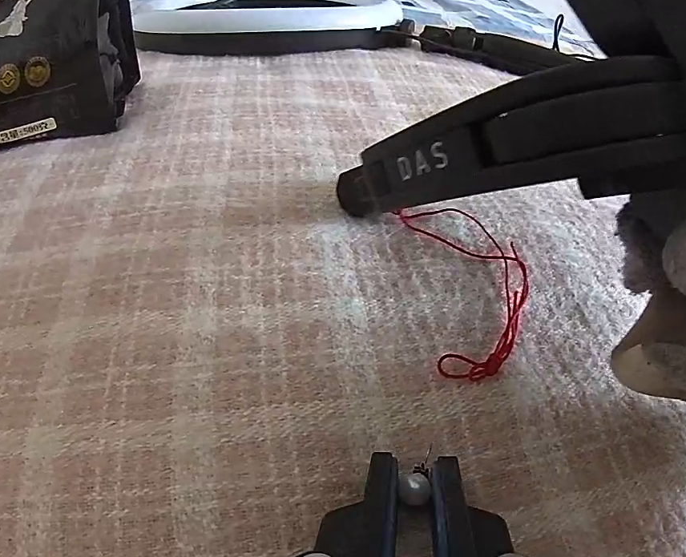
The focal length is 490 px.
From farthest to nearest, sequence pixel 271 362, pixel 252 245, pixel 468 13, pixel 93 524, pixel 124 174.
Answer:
1. pixel 468 13
2. pixel 124 174
3. pixel 252 245
4. pixel 271 362
5. pixel 93 524

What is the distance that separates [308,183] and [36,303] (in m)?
0.121

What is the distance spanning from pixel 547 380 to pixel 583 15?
10.9cm

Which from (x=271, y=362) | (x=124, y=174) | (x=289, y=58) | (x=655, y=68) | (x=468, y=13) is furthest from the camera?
(x=468, y=13)

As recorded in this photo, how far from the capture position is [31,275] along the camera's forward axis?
0.161 metres

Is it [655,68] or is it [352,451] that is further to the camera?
[352,451]

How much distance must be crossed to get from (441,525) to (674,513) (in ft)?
0.275

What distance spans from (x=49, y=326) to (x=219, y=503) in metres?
0.087

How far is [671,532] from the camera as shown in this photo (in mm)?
105

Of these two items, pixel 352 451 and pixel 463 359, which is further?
pixel 463 359

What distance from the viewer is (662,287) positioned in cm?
10.8

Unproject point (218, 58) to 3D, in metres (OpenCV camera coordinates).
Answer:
(-0.095, -0.163, 0.331)

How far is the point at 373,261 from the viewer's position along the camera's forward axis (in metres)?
0.178

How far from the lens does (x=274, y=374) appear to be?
13.8 centimetres

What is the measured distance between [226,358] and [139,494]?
0.157 feet

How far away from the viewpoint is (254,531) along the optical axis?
105mm

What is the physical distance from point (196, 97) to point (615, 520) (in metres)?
0.292

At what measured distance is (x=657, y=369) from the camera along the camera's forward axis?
10.5 cm

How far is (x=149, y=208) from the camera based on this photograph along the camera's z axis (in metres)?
0.192

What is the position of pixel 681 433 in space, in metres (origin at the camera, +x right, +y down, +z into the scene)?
(0.112, 0.050, 0.131)

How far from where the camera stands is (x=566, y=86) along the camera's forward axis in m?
0.074

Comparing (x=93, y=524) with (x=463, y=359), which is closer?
(x=93, y=524)

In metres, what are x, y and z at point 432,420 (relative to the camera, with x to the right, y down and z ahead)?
(0.024, 0.039, 0.131)
